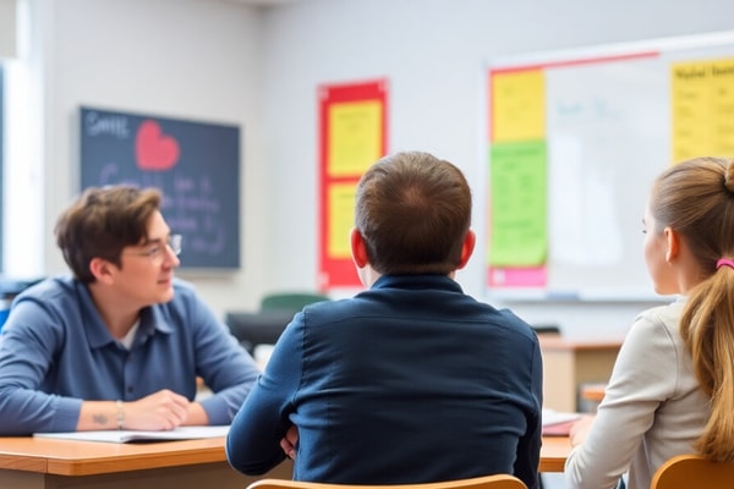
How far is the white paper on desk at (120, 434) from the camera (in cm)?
233.4
